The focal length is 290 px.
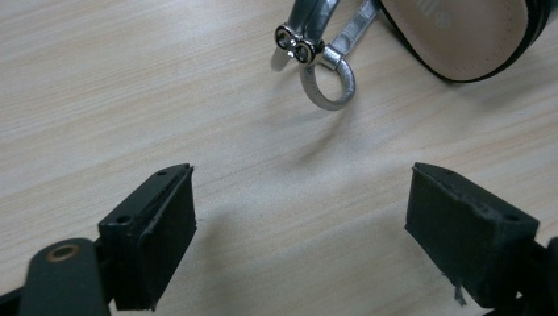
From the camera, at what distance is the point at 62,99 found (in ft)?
0.45

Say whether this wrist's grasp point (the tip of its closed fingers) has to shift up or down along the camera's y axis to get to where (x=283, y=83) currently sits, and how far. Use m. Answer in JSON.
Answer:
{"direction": "up", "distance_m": 0.042}

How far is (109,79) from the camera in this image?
0.14 metres

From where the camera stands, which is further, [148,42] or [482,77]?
[148,42]

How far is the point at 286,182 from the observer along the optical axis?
117 millimetres

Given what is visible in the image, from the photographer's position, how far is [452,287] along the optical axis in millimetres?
99

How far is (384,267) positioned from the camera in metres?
0.10

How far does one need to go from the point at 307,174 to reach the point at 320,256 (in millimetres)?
32

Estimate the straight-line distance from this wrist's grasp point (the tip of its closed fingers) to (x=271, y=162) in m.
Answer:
0.02

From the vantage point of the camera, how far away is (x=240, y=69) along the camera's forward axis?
0.14m

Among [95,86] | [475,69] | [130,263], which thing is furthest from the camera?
[95,86]

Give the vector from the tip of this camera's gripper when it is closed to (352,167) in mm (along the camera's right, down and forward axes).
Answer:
(20, -2, 6)

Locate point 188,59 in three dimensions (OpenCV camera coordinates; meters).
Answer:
(-0.045, -0.050, 0.145)

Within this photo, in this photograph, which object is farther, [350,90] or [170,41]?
[170,41]

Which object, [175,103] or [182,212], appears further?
[175,103]

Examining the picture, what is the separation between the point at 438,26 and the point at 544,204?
82 mm

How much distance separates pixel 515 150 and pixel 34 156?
0.21 metres

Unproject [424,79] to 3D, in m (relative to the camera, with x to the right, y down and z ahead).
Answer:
(0.070, -0.037, 0.135)

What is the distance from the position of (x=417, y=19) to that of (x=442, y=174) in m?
0.08

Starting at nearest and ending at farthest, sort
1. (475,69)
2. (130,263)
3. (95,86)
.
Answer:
(130,263)
(475,69)
(95,86)

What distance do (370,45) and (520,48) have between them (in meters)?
0.06

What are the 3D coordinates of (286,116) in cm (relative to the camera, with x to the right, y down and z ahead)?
(0.4, -1.9, 12.9)

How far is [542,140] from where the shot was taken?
12.0 centimetres

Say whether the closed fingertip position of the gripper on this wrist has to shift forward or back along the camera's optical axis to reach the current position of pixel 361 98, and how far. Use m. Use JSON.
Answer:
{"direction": "forward", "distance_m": 0.020}

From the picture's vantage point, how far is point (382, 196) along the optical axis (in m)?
0.11

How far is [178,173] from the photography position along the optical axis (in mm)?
82

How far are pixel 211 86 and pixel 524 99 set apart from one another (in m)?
0.14
